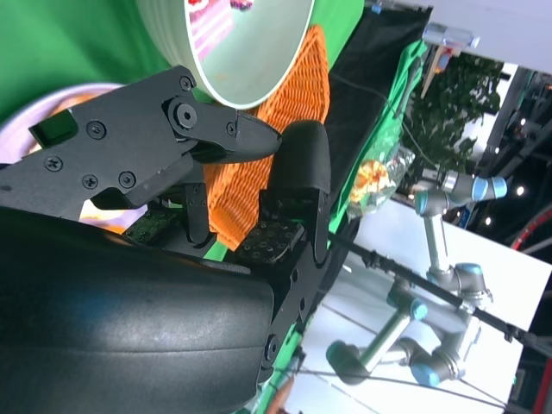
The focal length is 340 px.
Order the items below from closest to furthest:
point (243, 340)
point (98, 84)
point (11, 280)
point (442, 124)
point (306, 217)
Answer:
point (11, 280) → point (243, 340) → point (306, 217) → point (98, 84) → point (442, 124)

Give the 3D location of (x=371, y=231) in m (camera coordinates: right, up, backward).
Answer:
(0.480, -0.132, -1.776)

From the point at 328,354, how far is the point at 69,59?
1.34 m

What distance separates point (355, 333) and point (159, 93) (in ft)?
5.60

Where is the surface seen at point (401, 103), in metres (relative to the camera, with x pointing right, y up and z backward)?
(0.384, 0.329, -1.060)

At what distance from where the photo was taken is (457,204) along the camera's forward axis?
116.5 cm

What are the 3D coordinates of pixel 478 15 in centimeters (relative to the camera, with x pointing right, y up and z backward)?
(112.7, 109.3, -188.8)

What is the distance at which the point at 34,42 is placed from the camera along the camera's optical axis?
8.43 inches

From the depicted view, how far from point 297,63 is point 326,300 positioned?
146.1cm

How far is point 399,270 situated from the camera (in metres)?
0.81

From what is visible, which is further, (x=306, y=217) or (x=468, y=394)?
(x=468, y=394)

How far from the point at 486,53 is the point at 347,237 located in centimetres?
171.8

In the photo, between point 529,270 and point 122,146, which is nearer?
point 122,146

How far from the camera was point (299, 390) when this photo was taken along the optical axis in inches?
63.35

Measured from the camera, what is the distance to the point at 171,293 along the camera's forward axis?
0.07 meters

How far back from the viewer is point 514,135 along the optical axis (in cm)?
448.4

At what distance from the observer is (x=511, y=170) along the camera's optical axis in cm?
446.8

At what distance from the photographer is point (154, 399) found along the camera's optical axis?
0.229ft

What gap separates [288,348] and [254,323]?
116.2cm

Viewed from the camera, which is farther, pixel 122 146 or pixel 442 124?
pixel 442 124

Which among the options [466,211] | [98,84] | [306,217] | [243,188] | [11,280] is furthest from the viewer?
[466,211]

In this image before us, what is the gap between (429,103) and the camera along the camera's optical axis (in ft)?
10.77

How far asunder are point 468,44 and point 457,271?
90.9cm
